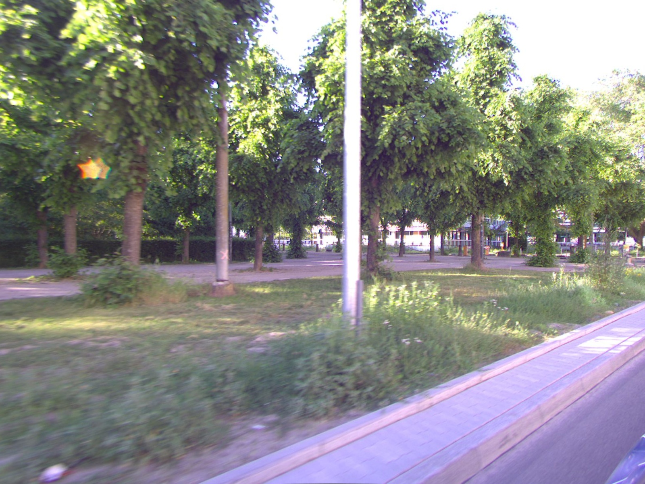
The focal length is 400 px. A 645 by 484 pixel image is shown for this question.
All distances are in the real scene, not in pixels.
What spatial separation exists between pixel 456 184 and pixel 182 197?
13601mm

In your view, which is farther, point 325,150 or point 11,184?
point 11,184

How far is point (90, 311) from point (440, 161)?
8.64 m

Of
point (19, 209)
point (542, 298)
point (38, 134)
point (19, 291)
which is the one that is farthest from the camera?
point (19, 209)

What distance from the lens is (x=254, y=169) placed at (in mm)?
16151

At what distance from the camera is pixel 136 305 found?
768 cm

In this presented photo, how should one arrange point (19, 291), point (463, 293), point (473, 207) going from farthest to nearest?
1. point (473, 207)
2. point (19, 291)
3. point (463, 293)

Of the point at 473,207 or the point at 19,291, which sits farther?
the point at 473,207

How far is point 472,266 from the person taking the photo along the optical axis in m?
16.4

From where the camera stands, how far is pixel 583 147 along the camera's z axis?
19.8 metres

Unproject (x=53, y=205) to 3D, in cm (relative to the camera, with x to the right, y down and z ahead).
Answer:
(-846, -110, 1285)

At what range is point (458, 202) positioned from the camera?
1581cm

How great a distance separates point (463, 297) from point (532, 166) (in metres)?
9.27

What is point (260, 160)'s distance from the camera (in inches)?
613

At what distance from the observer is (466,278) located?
1280 centimetres

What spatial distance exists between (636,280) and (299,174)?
12.4m

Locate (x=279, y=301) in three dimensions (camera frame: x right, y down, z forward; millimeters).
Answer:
(-907, 1199, 8441)

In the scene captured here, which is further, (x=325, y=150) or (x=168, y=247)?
(x=168, y=247)

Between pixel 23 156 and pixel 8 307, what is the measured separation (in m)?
5.58

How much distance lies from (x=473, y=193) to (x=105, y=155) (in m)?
12.9

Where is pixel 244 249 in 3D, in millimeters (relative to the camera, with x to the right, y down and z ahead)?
(-5824, 505, 30378)

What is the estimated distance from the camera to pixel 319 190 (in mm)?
21368

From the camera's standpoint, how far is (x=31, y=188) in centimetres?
1731
